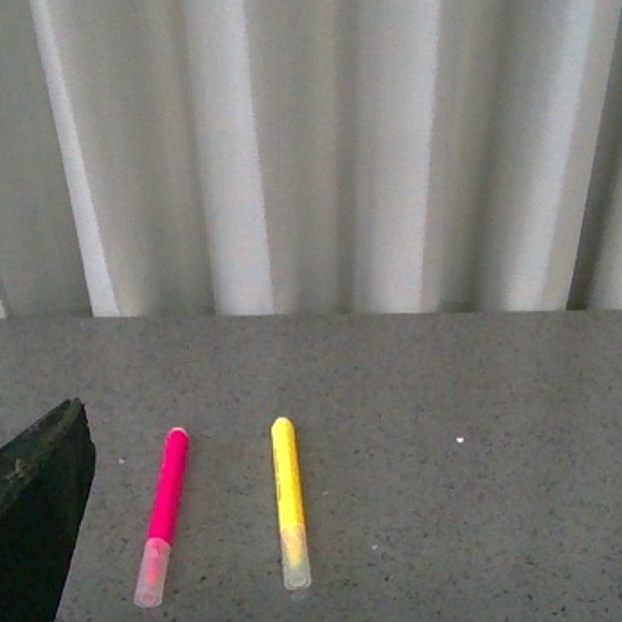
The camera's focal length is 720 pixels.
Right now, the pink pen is 37.1 cm from the gripper tips.
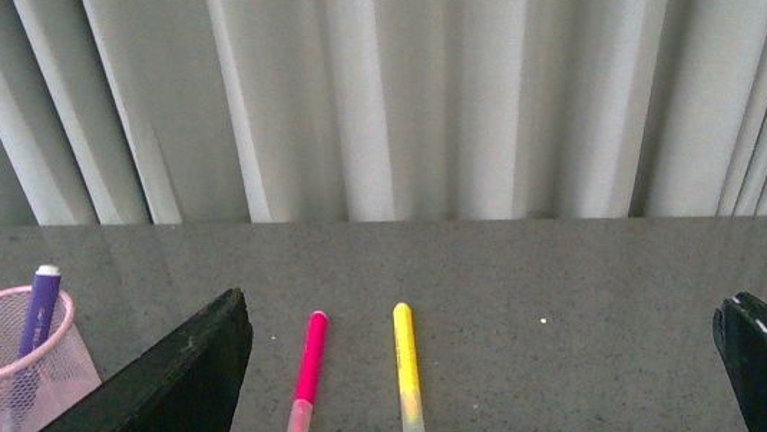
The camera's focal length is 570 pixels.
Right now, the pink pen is 37.0 cm from the gripper tips.
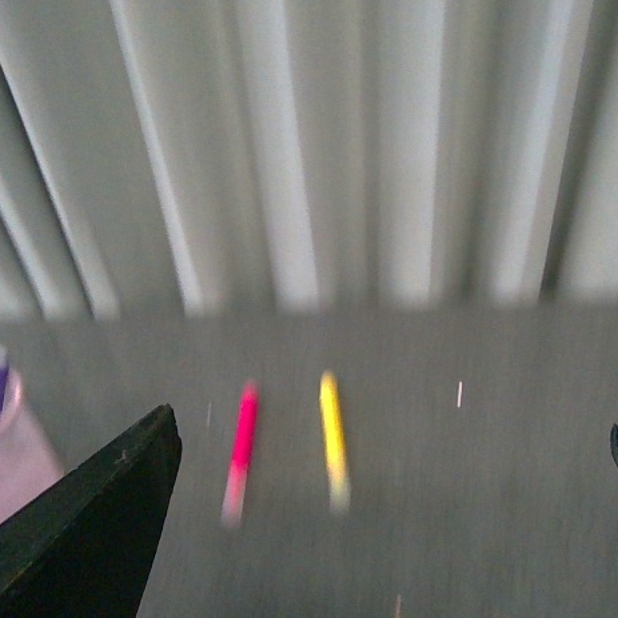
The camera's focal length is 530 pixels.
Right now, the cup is 38.9 cm from the gripper tips.
